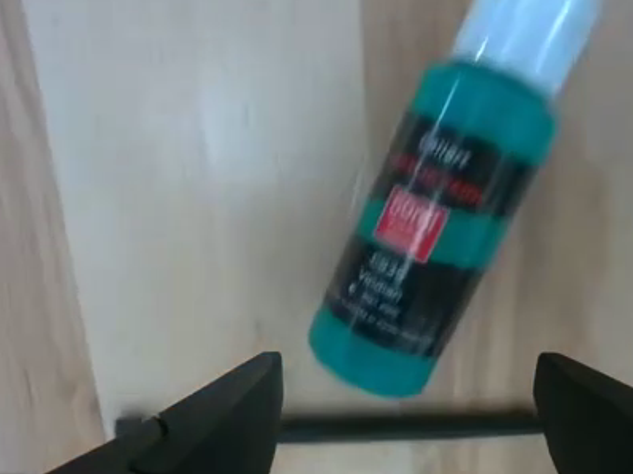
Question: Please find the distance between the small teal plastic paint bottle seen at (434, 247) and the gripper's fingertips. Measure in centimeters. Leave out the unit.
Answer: 2.6

